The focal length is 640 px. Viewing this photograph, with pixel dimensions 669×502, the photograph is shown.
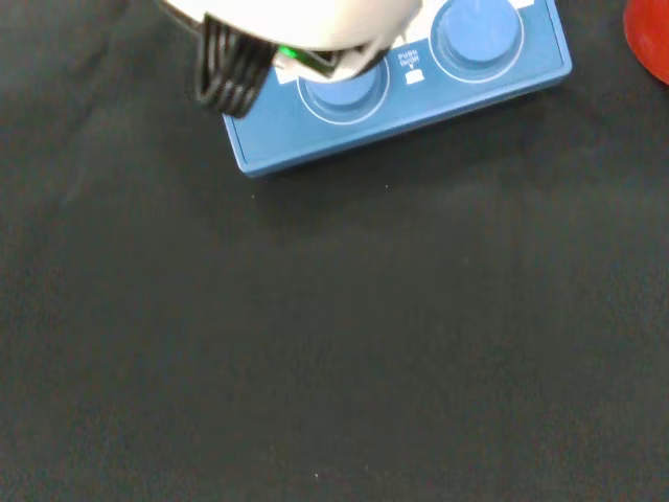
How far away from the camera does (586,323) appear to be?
0.930 feet

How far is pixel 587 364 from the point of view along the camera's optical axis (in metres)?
0.278

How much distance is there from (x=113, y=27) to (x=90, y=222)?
0.122m

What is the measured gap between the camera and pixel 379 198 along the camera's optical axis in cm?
31.6

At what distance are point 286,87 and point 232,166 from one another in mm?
57

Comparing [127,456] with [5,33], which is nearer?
[127,456]

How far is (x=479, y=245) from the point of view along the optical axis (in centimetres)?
30.2

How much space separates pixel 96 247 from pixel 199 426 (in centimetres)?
10.8

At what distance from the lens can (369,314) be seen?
0.298m

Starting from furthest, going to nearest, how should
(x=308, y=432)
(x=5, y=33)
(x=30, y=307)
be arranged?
(x=5, y=33) → (x=30, y=307) → (x=308, y=432)

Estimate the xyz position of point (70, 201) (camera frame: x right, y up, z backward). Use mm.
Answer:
(-141, 27, -340)

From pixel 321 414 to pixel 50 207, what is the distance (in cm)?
18.2

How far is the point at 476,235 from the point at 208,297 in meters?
0.133

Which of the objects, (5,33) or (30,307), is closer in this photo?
(30,307)

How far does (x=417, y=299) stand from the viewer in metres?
0.298

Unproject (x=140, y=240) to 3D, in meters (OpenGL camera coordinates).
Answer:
(-0.100, 0.006, -0.327)

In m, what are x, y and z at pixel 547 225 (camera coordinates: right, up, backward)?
(0.098, 0.012, -0.300)

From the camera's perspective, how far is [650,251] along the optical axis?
11.42 inches

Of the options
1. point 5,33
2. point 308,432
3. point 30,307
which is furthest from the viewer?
point 5,33

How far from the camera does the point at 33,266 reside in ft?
1.085

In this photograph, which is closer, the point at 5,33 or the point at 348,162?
the point at 348,162

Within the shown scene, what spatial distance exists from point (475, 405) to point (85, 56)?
287 millimetres

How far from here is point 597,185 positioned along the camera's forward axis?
0.303 meters
